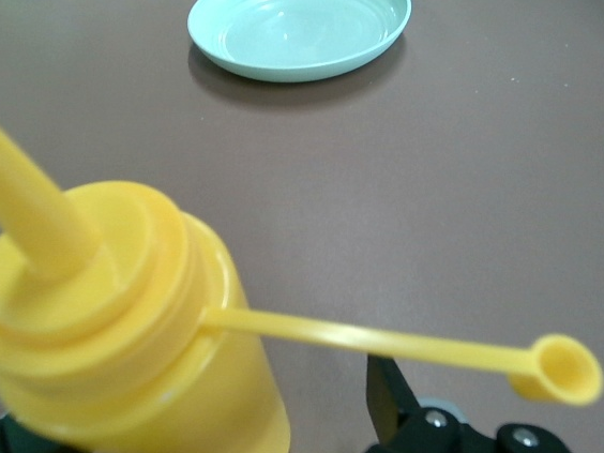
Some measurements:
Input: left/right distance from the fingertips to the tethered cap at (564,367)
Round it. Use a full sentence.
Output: The side offset from the fingertips to the tethered cap at (564,367) works out to 6 cm right.
